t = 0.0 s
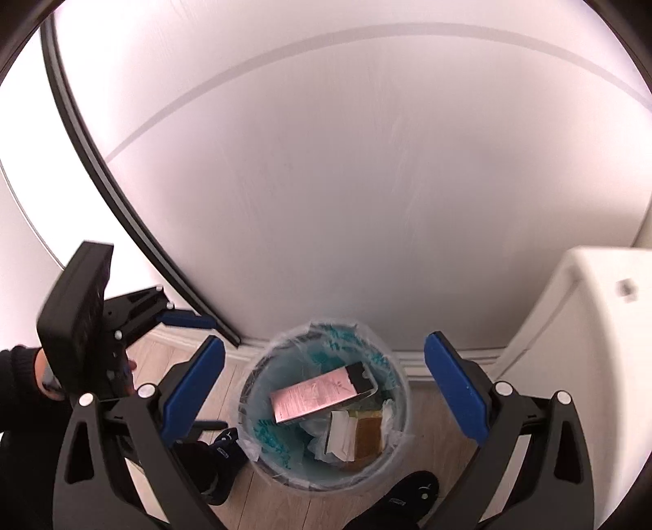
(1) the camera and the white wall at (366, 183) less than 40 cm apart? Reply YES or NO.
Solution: YES
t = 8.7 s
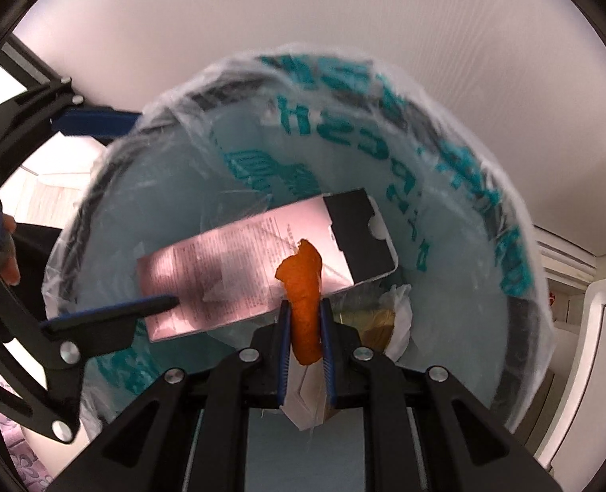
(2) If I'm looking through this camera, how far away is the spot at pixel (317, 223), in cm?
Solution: 16.9
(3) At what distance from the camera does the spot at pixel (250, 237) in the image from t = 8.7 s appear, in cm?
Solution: 18.0
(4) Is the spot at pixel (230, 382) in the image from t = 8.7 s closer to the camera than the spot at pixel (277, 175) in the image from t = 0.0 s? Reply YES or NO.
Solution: YES
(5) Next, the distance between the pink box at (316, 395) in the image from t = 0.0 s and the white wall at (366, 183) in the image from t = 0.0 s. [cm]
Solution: 28.9
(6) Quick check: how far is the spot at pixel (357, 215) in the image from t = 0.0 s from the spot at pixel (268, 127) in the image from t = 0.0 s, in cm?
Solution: 12.9
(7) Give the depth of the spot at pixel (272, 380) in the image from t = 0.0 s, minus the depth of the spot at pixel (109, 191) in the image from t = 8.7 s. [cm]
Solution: 21.0
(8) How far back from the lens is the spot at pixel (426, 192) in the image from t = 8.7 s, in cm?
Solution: 13.2
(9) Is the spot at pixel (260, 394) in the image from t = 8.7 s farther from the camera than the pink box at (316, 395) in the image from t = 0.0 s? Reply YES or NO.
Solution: NO
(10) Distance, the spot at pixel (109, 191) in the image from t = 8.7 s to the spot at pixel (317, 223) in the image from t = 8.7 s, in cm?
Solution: 18.1
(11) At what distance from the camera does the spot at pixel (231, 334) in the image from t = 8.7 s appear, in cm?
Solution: 23.4
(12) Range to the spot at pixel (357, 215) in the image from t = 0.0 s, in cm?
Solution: 26.3
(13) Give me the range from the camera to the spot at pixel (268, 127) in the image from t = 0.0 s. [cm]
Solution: 20.2
